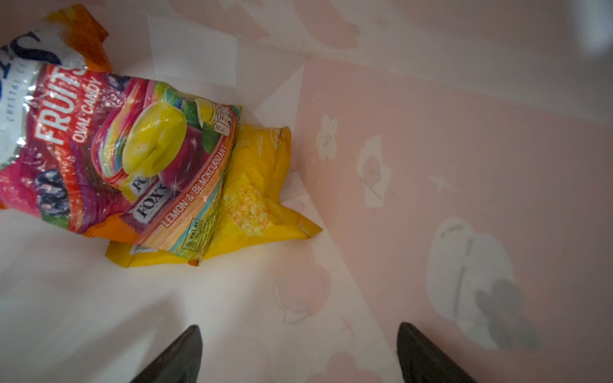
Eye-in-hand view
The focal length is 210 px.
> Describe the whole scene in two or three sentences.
A colourful bag of Fox's fruit oval candy lies at the upper left, partly on top of a yellow packet. They rest on a pale surface beside a pink and white patterned area with flower and fruit-like shapes. Two dark, blurry gripper tips show at the bottom edge.
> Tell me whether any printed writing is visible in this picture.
Yes, there is printed writing on the packaging.
> How far do I shift left or right to line up with the yellow packet seen at (x=255, y=199), in cm? Return JSON. Count left as positive.
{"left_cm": 3.1}
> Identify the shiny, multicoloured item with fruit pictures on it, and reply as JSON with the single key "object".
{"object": "bag of fruit candy"}
